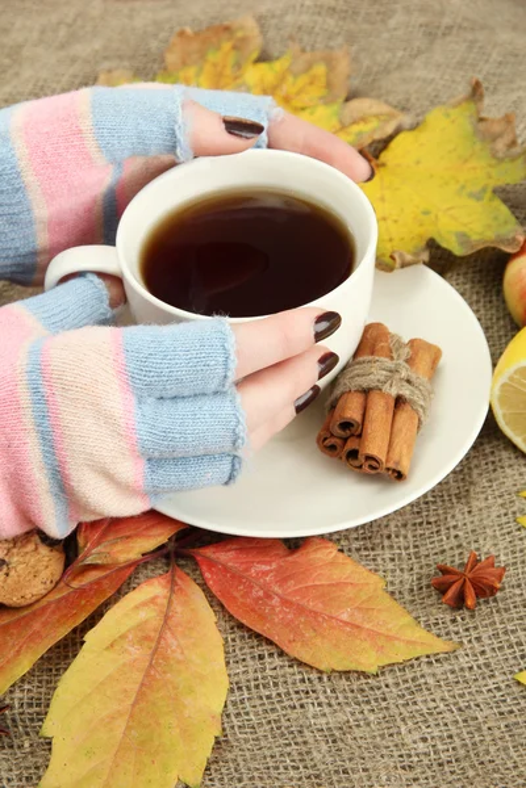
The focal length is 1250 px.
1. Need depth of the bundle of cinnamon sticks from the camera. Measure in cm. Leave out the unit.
45.8
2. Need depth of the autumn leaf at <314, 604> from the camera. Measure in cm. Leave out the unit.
43.9
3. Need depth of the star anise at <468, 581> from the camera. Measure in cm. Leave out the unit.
44.8
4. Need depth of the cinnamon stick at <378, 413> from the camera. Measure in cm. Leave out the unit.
45.8
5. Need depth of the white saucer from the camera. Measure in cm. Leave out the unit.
46.1
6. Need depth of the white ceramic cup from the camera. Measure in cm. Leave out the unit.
49.4
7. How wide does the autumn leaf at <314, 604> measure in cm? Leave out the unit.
4.1
